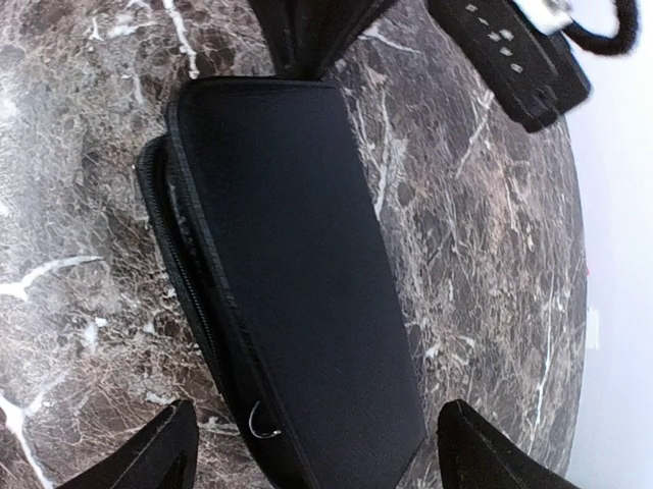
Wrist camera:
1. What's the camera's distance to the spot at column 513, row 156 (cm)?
Approx. 30 cm
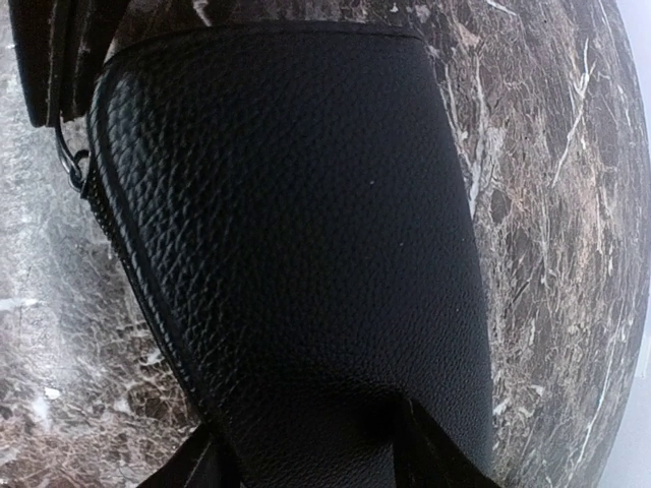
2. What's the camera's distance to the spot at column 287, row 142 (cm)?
Approx. 7 cm
